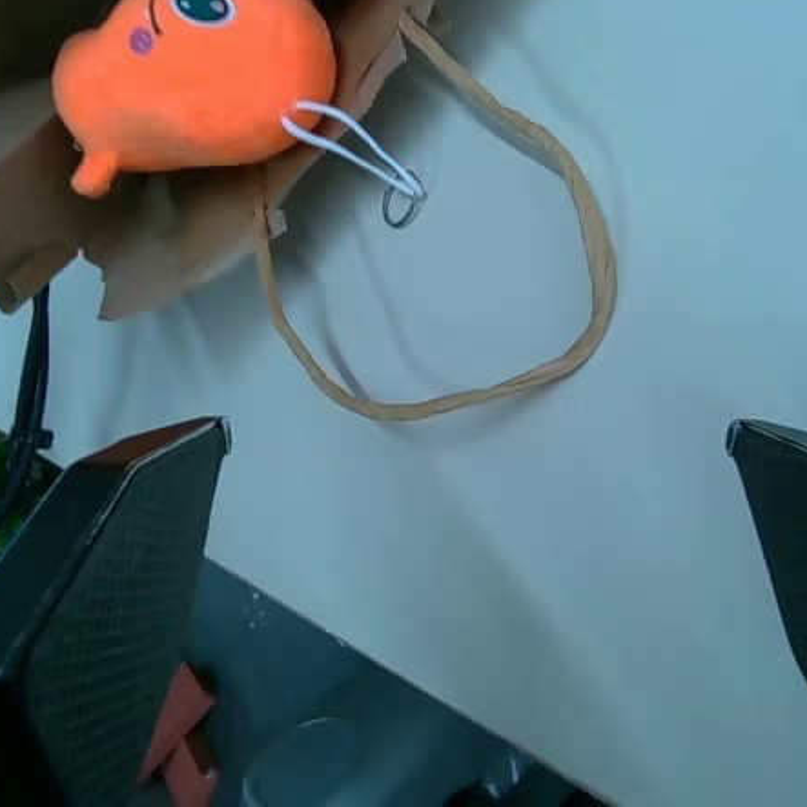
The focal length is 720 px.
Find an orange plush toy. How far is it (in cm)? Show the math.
Position in the image: (206, 70)
Opposite edges: (54, 83), (324, 25)
Size in pixels = √((324 − 54)² + (83 − 25)²) = 276 px
Actual size ≈ 8.0 cm
Depth = focal length × actual size ÷ size in pixels = 720 × 8.0 ÷ 276 = 20.9 cm
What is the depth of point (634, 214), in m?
0.158
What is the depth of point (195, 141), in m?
0.199
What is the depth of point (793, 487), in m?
0.086
